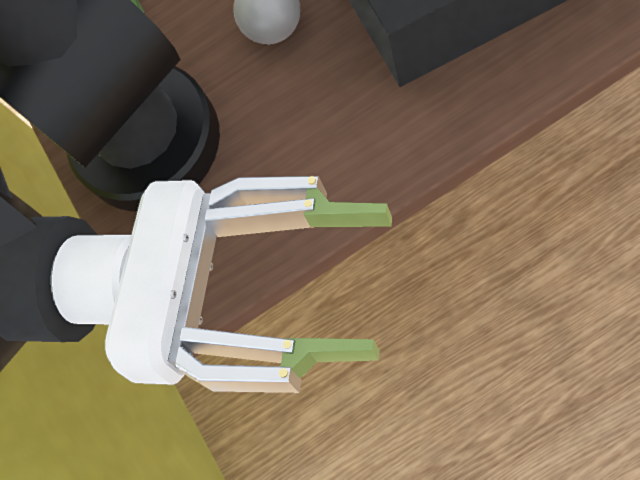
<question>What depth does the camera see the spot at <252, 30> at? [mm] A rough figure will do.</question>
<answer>about 688 mm</answer>
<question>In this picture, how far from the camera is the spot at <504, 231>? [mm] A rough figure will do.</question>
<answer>about 1353 mm</answer>
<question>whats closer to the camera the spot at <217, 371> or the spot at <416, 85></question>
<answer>the spot at <217, 371></answer>
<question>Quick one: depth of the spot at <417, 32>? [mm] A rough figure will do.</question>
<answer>about 626 mm</answer>
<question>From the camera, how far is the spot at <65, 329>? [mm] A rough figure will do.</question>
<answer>about 479 mm</answer>
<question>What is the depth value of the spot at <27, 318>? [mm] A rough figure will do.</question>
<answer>about 461 mm</answer>
